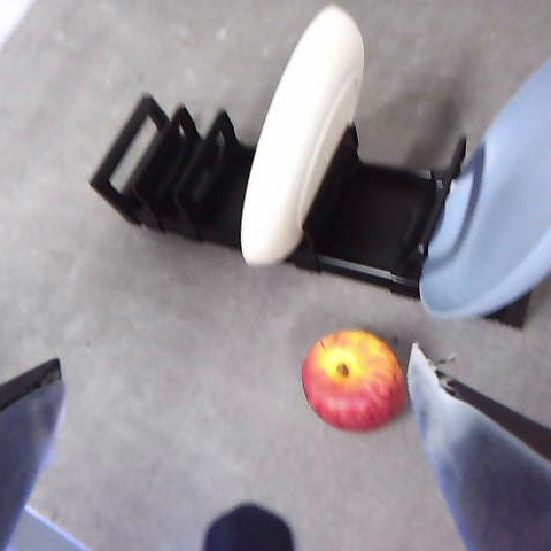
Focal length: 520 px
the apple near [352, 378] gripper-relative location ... right 0.078 m, down 0.125 m and forward 0.192 m
